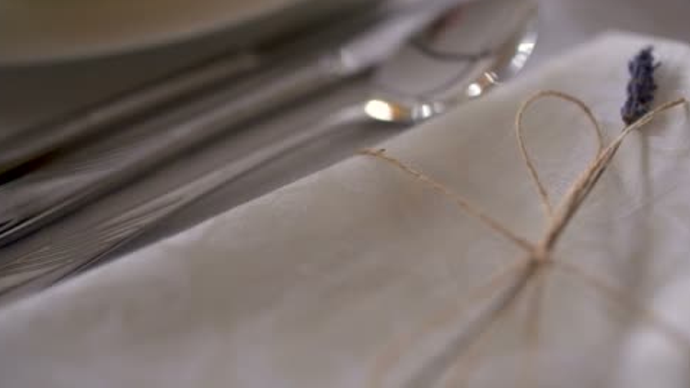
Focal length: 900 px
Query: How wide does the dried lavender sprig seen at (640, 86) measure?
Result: 0.4 inches
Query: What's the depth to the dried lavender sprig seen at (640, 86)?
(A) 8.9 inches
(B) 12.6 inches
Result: B
